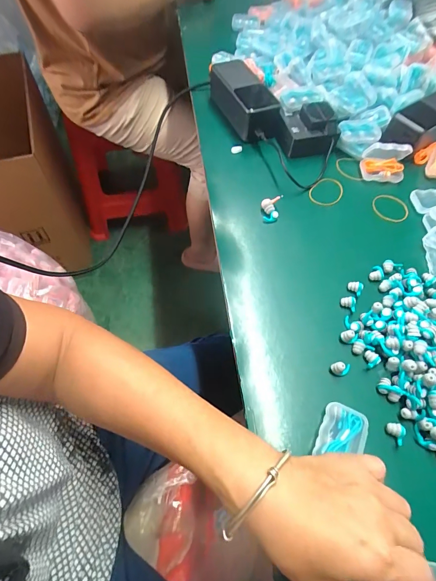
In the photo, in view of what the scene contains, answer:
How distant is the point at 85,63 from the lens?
749mm

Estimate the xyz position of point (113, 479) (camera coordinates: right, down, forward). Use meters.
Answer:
(-0.116, 0.209, 0.362)

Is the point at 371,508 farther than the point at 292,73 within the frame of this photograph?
No

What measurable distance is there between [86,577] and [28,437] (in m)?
0.149

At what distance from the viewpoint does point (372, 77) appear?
477 millimetres

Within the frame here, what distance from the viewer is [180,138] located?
750 millimetres

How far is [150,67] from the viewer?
0.833m

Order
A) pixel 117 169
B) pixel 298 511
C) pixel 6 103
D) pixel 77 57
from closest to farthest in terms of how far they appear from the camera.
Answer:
pixel 298 511, pixel 77 57, pixel 6 103, pixel 117 169

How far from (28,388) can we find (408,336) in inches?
13.12

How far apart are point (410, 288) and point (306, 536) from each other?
266 mm

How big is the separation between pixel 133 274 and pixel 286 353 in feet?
3.114

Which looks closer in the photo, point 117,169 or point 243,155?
point 243,155

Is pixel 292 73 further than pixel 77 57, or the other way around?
pixel 77 57

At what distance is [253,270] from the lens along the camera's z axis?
1.200 ft

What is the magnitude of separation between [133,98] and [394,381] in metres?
0.735

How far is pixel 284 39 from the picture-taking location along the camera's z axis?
549mm

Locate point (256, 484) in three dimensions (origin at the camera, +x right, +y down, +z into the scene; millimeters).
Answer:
(24, 122, 206)

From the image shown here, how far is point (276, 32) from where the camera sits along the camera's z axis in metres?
0.533

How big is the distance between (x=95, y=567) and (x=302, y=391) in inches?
10.02

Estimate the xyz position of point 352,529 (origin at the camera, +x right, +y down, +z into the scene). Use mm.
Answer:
(79, 141, 192)

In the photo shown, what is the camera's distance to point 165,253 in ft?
4.423

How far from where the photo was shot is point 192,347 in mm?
528

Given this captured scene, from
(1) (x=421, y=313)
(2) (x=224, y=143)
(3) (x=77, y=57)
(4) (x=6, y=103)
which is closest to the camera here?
(1) (x=421, y=313)
